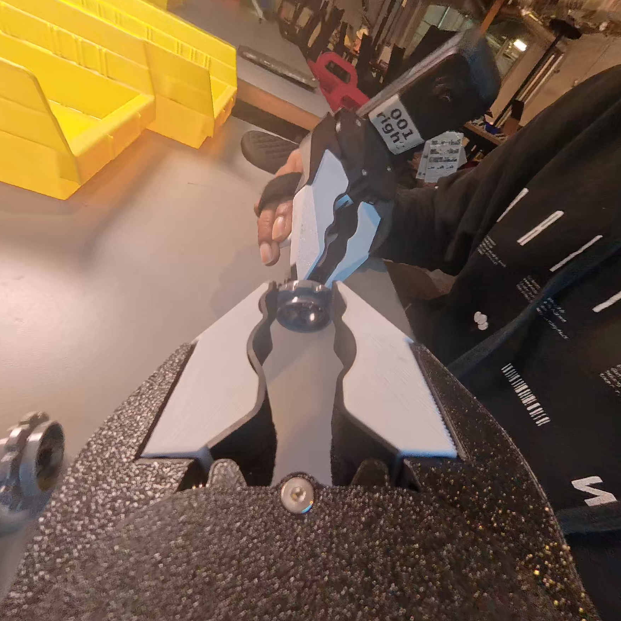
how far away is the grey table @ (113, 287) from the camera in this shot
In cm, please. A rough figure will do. ~22 centimeters
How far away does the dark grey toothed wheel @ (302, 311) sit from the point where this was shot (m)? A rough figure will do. ~0.15 meters
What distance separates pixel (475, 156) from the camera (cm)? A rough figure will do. ~381 centimeters
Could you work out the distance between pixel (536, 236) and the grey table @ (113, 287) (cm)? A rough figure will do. ~35 centimeters
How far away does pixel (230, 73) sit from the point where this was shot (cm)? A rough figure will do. ~51 centimeters
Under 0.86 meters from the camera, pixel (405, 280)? yes
